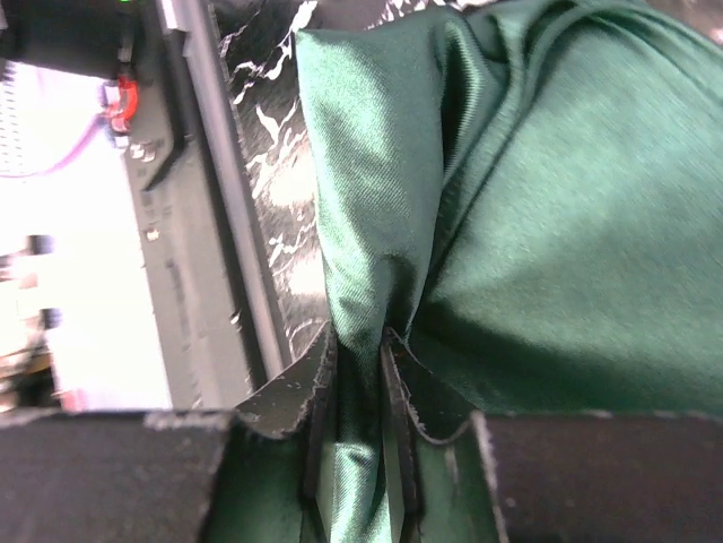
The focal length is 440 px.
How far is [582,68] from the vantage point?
0.339 feet

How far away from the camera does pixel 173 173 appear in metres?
0.27

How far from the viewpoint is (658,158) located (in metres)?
0.09

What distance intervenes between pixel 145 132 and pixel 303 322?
0.611ft

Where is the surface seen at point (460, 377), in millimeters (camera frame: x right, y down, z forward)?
(28, 30, 134)

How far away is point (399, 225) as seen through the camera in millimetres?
120

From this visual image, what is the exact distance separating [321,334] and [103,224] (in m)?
0.35

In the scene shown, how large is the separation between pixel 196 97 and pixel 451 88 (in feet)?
0.61

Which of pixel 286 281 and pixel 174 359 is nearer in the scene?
pixel 286 281

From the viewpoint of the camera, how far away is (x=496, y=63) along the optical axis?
0.377 ft

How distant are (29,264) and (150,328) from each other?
0.51 metres

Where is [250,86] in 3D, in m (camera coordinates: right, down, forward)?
(-0.055, -0.090, 0.208)

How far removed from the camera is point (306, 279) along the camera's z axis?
189mm

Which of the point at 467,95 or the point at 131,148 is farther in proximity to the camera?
the point at 131,148

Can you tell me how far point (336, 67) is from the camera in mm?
112

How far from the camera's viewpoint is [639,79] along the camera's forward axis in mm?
95

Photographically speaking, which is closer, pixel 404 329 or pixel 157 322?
pixel 404 329

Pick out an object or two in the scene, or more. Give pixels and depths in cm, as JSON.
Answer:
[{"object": "napkin", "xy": [542, 226], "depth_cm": 11.4}]
